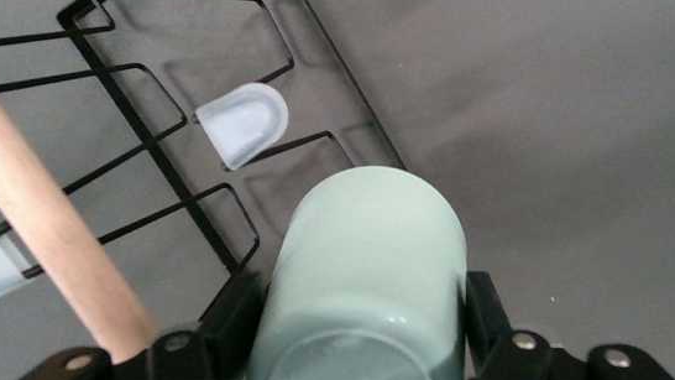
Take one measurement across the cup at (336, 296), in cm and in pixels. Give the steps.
Actual size ≈ 5.6 cm
Edges: (268, 295), (462, 299)
Apparent size = sqrt((462 - 268)^2 + (299 - 295)^2) = 194 px
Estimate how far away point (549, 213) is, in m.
0.306
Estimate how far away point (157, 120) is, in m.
0.298
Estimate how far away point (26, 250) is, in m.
0.151
